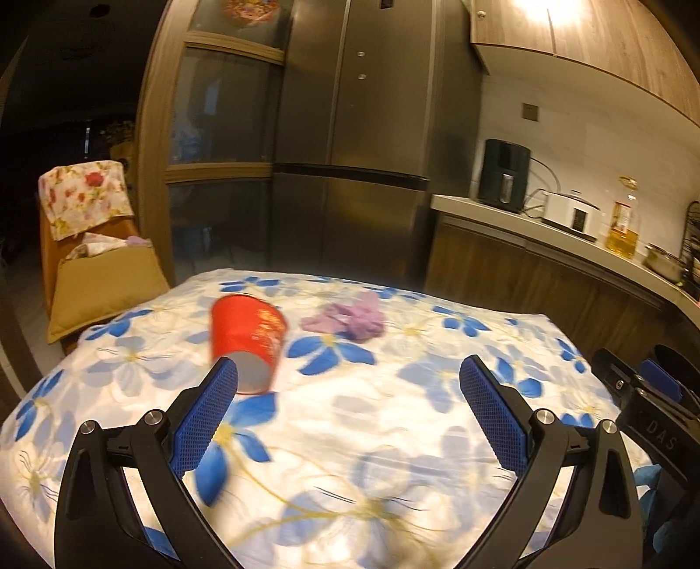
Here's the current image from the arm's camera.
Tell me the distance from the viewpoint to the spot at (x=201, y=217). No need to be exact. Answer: 102 cm
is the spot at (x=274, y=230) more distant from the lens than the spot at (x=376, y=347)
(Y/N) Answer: Y
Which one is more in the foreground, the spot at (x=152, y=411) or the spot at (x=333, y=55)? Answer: the spot at (x=152, y=411)
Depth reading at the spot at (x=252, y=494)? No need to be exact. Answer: 13 cm
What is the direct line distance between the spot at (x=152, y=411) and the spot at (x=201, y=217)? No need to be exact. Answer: 116 cm
